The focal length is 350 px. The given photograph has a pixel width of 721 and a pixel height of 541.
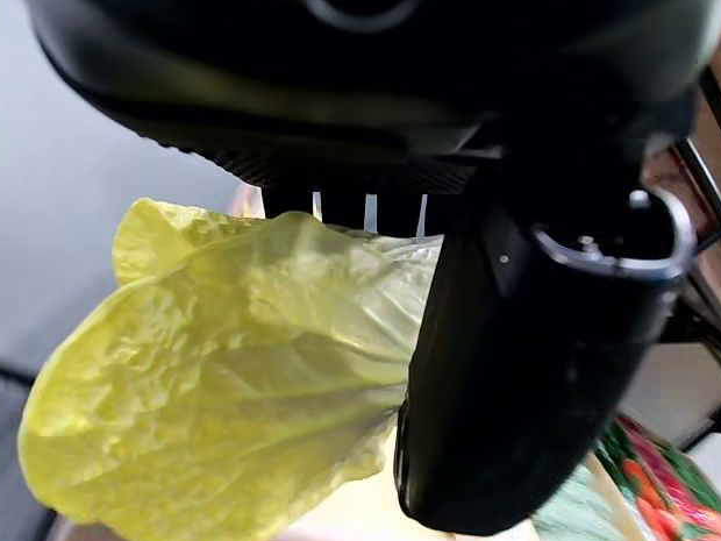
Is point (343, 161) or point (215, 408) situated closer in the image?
point (343, 161)

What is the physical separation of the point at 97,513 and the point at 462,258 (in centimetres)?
13.6

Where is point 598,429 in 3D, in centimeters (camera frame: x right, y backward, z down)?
(4.3, -6.0, 2.9)

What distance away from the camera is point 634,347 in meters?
0.051

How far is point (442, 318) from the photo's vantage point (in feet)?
0.218

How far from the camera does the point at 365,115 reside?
0.052 meters

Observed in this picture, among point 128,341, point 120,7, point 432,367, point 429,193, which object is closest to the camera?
point 120,7

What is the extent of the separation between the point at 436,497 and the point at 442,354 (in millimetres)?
34

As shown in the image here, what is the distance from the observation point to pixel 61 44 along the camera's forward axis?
0.048 m

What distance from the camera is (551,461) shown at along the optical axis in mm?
62

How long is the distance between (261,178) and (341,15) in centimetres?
5.4

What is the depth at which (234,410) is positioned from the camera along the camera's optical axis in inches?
4.29

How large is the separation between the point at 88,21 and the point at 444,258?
0.202 feet

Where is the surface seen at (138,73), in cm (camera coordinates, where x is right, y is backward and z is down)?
(-2.9, -5.0, -2.6)

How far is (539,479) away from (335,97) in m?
0.076

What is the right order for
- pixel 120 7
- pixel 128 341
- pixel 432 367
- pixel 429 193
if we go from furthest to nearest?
pixel 128 341 > pixel 429 193 > pixel 432 367 > pixel 120 7

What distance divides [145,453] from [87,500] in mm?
26

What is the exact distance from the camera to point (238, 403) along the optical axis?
110 millimetres

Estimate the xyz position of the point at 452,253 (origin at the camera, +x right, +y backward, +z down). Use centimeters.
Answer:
(1.7, -6.4, -0.3)

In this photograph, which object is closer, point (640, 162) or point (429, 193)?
point (640, 162)

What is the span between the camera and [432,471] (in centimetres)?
7.2

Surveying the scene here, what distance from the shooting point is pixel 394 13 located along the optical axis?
0.132 ft

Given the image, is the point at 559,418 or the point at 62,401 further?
the point at 62,401
